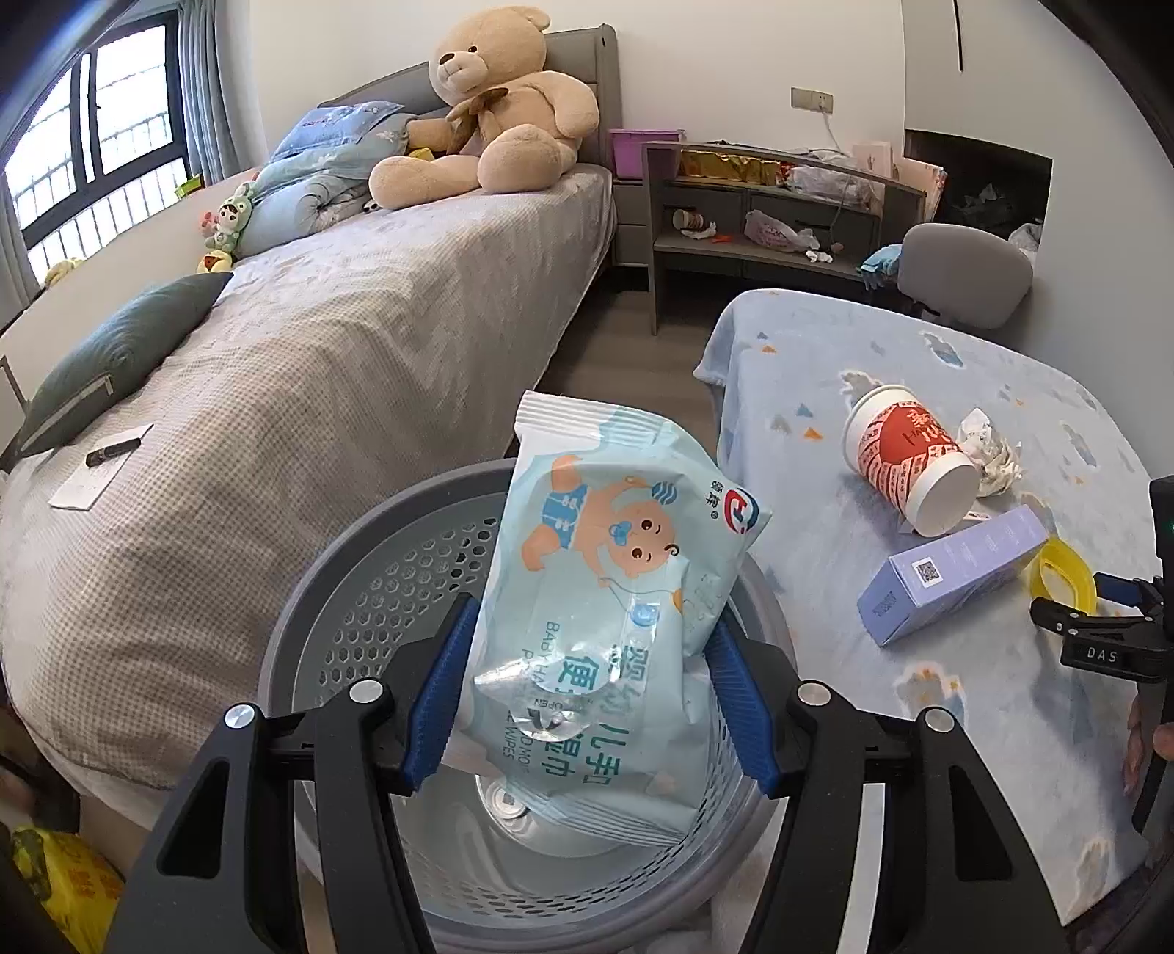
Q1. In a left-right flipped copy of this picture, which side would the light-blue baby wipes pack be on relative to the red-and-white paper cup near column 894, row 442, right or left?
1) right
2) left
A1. 1) right

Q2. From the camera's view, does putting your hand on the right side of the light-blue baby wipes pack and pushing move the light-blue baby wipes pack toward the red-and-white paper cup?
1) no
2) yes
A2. 1) no

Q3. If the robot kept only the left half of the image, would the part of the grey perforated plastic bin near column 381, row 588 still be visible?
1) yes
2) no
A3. 1) yes

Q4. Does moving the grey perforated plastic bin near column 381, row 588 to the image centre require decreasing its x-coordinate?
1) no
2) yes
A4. 1) no

